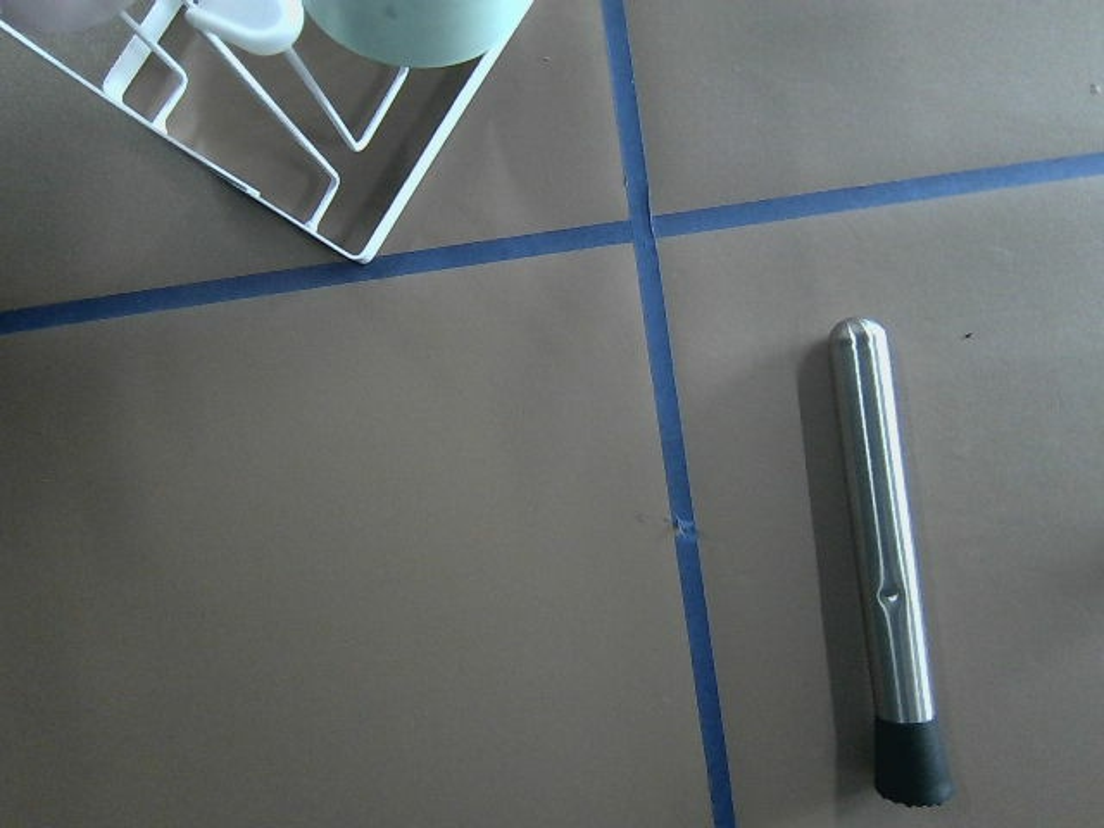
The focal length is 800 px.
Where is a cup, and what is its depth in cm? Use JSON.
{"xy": [401, 33], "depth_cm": 24.6}
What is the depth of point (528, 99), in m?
0.350
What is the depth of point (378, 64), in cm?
34.6
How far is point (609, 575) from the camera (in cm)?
35.9
